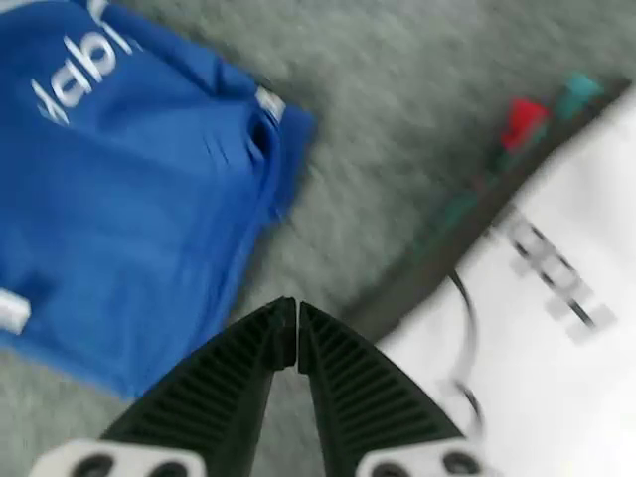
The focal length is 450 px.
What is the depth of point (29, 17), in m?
0.192
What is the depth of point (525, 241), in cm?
17.4
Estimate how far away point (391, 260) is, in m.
0.227
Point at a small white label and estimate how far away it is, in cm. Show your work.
Location: (16, 317)
Edges: (15, 294), (15, 333)
Span in the image = 333 - 294 = 39 px
True span ≈ 1.9 cm
Distance = focal length × true span / span in the image = 450 × 1.9 / 39 = 21.9 cm
